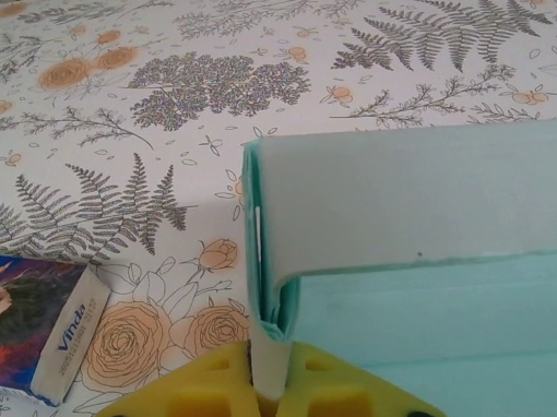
Pick the farther one: point [209, 1] or point [428, 80]. Answer in JSON.
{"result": "point [209, 1]"}
How far is point [428, 80] to point [233, 251] (m)? Answer in JSON.
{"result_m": 0.171}
How far does the camera sit from point [233, 251] (m)? Answer in JSON.
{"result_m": 0.204}
Please report the distance between the lens and point [502, 354]. Give it in m. Answer in JSON.
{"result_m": 0.160}
checking depth order, point [435, 199] or point [37, 345] nearer the camera? Answer in JSON.
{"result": "point [435, 199]"}
Determine the distance from point [37, 345] to point [435, 199]. Give it in m. Answer in JSON.
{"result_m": 0.149}
Straight-line distance, point [502, 354] to point [209, 1] (m)? Answer in JSON.
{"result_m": 0.352}
